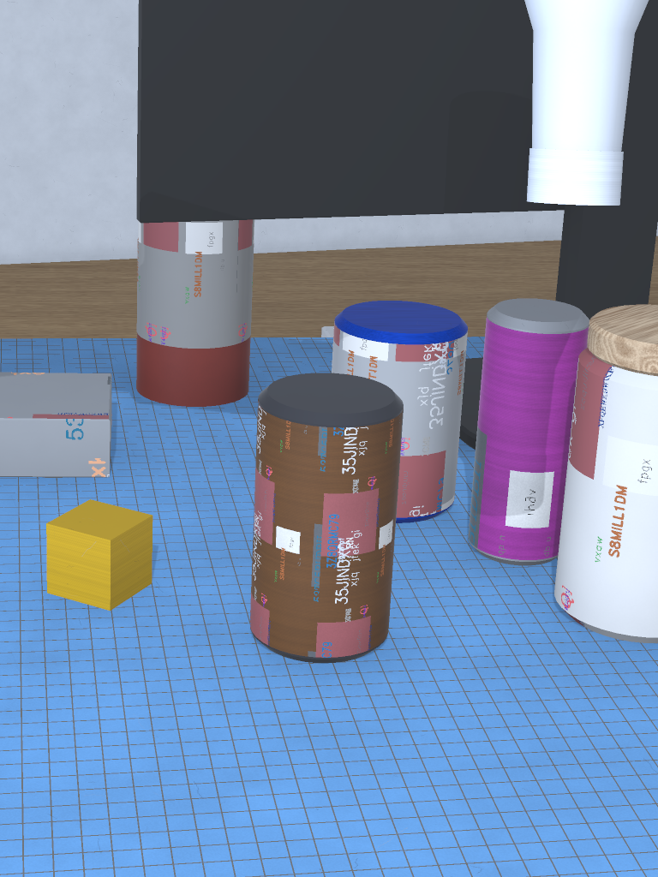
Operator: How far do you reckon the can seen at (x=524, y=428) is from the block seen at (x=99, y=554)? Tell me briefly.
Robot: Around 22.5 cm, point to point.
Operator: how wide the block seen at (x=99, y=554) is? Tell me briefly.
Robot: Somewhere near 5.2 cm.
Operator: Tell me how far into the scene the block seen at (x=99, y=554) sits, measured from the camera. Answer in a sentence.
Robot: It's about 81.3 cm away.
